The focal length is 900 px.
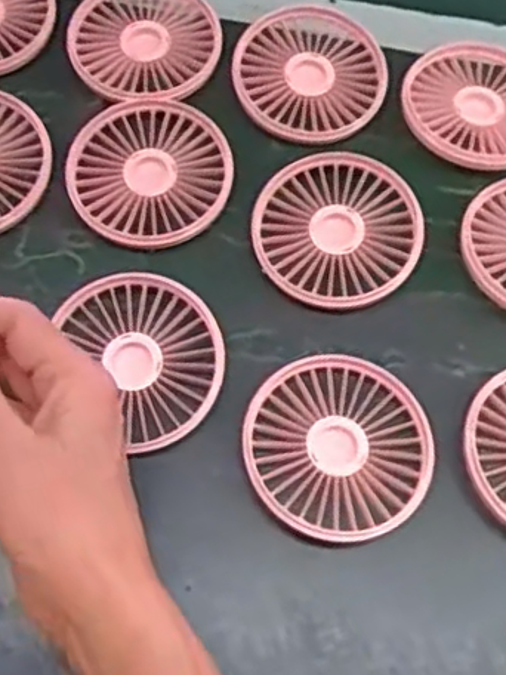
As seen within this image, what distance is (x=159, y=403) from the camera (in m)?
0.443

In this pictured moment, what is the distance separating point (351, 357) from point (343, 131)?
0.442 ft

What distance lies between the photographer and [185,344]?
0.452m

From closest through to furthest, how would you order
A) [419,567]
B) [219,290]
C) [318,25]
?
[419,567] < [219,290] < [318,25]

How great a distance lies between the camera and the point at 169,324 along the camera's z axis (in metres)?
0.457

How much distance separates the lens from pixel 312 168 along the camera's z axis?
0.492 metres

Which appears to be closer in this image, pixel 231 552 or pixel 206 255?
pixel 231 552

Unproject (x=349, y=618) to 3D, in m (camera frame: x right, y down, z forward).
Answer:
(0.043, 0.124, 0.422)

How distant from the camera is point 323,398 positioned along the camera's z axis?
1.492 ft

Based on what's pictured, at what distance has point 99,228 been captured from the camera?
1.554 feet

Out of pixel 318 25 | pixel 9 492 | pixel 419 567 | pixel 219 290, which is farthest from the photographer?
pixel 318 25

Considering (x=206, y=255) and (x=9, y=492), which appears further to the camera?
(x=206, y=255)

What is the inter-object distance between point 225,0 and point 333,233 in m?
0.190

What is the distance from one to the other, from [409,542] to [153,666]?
0.156 metres

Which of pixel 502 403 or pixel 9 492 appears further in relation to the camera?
pixel 502 403

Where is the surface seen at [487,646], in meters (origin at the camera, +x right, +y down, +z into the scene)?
(0.104, 0.136, 0.422)

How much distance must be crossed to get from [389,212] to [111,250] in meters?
0.150

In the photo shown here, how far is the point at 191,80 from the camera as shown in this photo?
1.651 ft

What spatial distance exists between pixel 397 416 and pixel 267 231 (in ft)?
0.386

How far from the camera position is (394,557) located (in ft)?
1.419

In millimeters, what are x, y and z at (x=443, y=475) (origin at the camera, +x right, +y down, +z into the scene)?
(91, 65, 445)

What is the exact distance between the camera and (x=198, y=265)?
0.481 m

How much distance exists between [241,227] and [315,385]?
99 millimetres
